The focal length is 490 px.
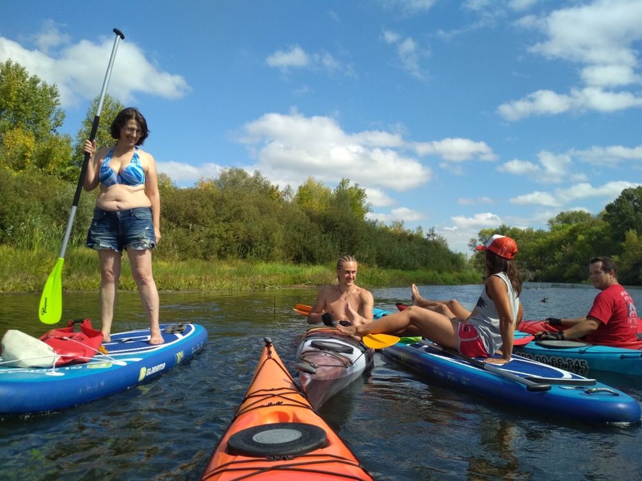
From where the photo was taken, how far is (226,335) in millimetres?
7180

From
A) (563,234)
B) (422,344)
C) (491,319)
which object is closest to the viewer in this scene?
(491,319)

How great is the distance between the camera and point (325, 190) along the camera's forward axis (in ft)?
174

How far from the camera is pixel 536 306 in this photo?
1514 cm

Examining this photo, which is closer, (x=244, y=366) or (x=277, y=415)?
(x=277, y=415)

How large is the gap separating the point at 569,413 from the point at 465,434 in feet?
3.00

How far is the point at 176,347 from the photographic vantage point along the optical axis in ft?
16.2

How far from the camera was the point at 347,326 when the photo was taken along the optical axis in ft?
17.4

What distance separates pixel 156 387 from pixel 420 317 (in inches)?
104

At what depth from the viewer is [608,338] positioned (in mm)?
5910

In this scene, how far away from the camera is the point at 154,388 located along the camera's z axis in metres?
4.31

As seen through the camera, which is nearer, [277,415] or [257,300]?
[277,415]

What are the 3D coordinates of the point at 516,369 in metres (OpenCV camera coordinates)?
(1.78, 1.18, 4.47)

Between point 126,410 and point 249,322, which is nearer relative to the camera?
point 126,410

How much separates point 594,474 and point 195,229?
22.6 meters

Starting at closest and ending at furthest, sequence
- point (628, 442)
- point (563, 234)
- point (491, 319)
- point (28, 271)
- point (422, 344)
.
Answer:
1. point (628, 442)
2. point (491, 319)
3. point (422, 344)
4. point (28, 271)
5. point (563, 234)

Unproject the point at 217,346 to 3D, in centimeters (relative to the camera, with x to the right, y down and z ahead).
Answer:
(-133, 136, 630)

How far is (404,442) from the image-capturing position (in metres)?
3.36

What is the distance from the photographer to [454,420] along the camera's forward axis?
153 inches

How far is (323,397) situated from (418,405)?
35.0 inches

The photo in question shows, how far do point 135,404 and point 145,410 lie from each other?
16 centimetres

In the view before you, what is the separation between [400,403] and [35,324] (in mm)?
5503

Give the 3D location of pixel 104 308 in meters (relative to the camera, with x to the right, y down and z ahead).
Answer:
(-1.94, 0.61, 4.41)
